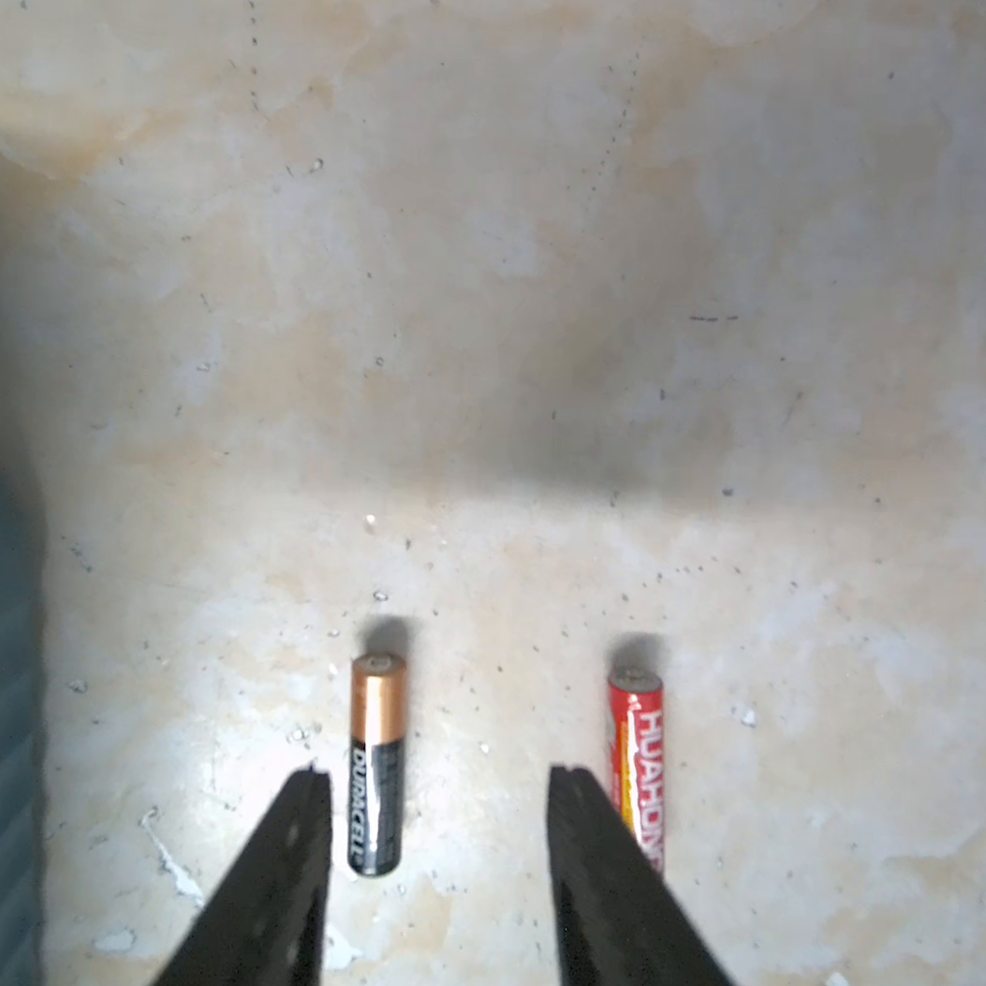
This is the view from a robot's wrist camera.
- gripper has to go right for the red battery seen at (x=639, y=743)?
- yes
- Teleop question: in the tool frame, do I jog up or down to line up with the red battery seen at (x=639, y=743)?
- down
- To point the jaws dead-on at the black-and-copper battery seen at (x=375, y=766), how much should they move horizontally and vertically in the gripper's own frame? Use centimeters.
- 1.3 centimeters to the left, then 4.3 centimeters down
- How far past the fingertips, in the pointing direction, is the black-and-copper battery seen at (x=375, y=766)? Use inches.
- around 1.6 inches
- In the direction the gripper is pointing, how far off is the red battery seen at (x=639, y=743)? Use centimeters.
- around 4.5 centimeters
